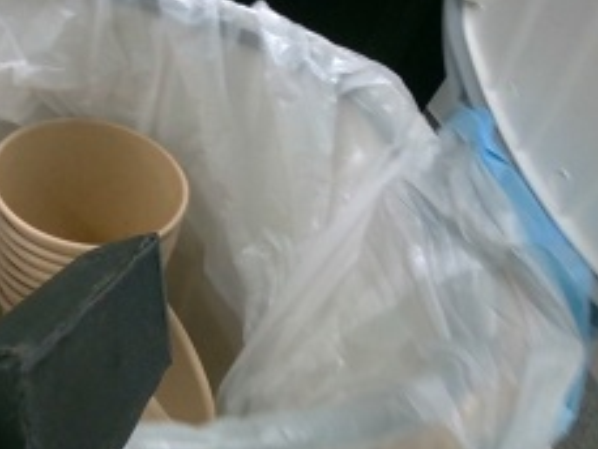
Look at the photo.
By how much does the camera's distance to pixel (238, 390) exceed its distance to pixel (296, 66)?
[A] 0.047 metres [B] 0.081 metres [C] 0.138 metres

[A]

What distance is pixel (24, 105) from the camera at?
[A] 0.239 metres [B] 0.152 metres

[A]

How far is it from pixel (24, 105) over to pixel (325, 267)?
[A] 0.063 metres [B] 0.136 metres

[B]

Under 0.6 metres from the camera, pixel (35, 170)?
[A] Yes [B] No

[A]

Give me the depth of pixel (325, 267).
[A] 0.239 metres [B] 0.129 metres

[A]

